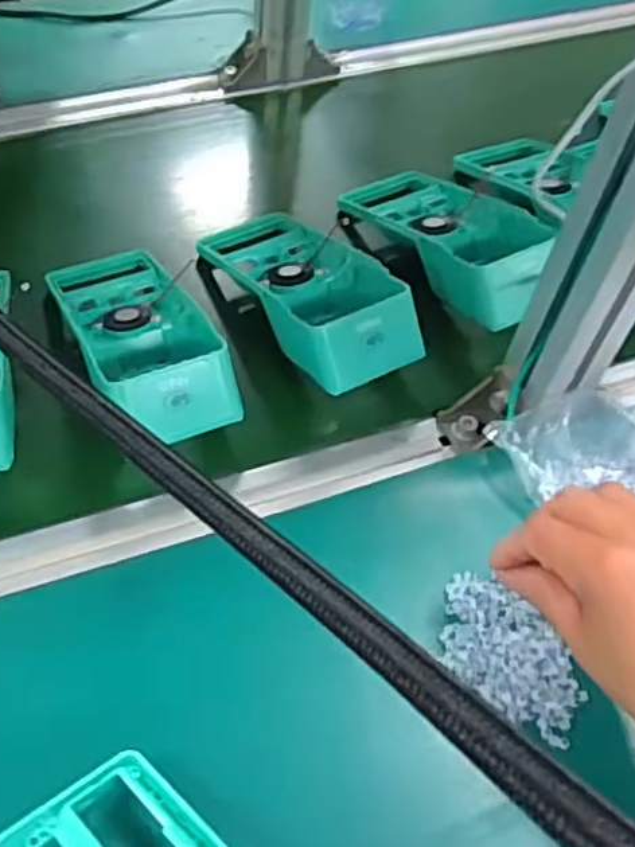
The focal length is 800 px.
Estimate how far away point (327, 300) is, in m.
0.541
